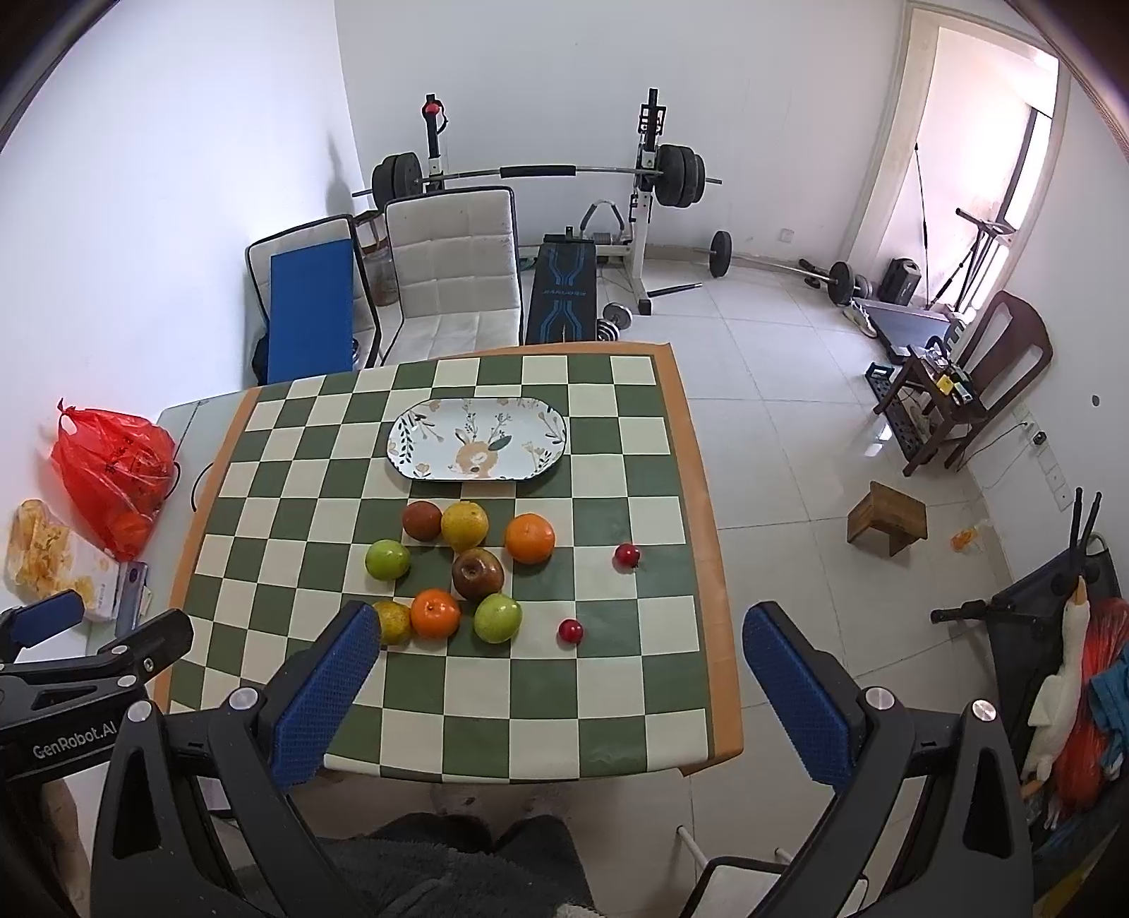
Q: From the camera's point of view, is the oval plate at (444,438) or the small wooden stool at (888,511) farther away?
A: The small wooden stool is deeper.
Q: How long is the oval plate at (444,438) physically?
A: It's 28.4 cm long.
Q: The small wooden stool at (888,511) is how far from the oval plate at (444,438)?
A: Looks like 144.3 cm.
